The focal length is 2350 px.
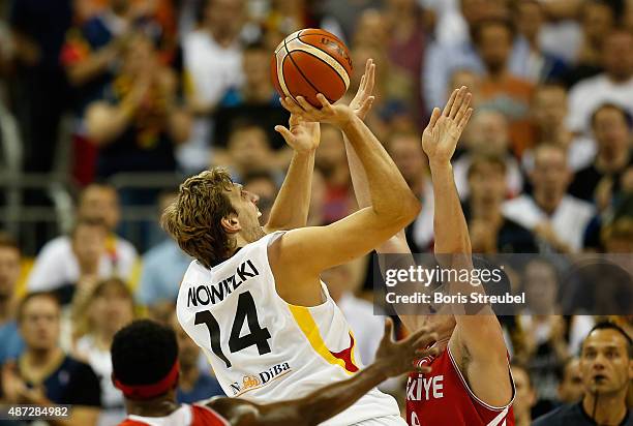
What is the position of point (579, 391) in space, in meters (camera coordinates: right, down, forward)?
(1.89, 1.28, 16.89)

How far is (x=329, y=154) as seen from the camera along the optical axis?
26219 millimetres

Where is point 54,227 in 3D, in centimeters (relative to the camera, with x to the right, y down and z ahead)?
(-313, 18, 2809)

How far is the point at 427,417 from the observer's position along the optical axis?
550 inches

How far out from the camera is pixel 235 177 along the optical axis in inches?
1013

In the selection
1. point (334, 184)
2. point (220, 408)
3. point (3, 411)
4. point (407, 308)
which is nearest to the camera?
point (220, 408)

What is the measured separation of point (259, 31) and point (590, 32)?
420 centimetres

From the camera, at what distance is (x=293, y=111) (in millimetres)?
13242

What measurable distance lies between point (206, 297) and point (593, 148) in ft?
45.1

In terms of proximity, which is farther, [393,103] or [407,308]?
[393,103]

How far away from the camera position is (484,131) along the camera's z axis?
25656 mm

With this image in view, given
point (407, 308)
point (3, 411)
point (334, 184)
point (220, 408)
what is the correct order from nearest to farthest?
point (220, 408), point (407, 308), point (3, 411), point (334, 184)

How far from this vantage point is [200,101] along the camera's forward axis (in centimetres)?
2934

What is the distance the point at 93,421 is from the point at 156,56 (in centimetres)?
1058

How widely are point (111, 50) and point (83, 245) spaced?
15.7ft

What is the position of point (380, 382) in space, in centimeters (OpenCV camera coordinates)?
(31, 83, 1160)

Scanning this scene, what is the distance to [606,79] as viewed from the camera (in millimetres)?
27703

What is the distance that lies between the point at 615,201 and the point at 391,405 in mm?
10792

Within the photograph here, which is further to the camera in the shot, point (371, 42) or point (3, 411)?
point (371, 42)

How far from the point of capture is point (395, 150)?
2505 centimetres

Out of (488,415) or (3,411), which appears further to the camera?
(3,411)

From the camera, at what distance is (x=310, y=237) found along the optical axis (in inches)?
492

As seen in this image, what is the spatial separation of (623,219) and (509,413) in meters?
8.10
